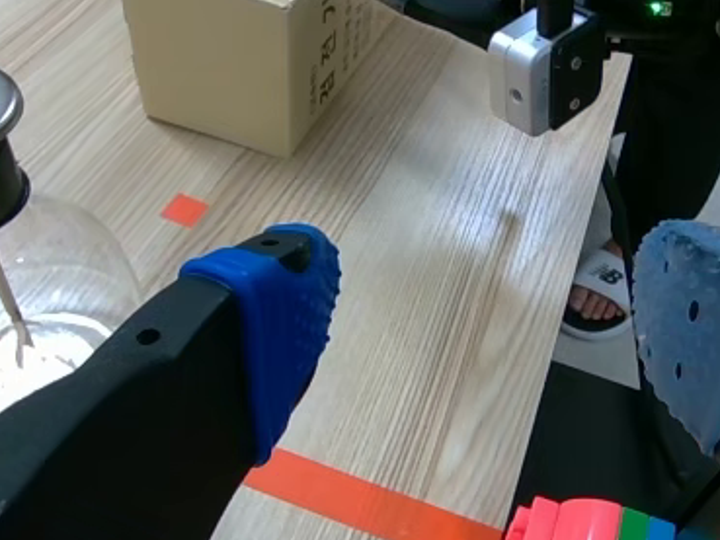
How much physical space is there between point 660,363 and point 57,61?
456 mm

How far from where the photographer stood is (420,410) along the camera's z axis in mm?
342

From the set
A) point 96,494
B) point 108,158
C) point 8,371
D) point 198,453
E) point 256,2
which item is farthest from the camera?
point 108,158

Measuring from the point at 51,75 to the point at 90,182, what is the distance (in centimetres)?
10.2

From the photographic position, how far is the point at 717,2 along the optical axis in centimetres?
31.3

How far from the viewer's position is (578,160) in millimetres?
450

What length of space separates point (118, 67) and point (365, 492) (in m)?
0.319

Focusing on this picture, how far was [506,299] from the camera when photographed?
383 millimetres

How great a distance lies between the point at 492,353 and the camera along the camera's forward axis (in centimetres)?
36.2

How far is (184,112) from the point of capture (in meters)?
0.446

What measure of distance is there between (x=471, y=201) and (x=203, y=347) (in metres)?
0.335

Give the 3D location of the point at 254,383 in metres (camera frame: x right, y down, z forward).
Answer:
(-0.016, 0.017, 0.120)

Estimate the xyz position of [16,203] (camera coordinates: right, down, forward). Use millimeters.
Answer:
(-111, -22, 257)

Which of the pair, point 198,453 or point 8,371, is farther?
point 8,371

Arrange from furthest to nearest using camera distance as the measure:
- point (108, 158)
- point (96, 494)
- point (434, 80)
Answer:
point (434, 80) > point (108, 158) > point (96, 494)

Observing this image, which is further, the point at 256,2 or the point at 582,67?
the point at 256,2

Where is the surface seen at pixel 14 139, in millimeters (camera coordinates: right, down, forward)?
(-194, -74, 445)

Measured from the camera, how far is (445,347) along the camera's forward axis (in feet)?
1.194

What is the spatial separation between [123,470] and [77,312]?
209 mm

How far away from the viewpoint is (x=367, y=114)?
471 millimetres

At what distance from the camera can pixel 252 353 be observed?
0.386 feet

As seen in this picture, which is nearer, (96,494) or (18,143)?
(96,494)
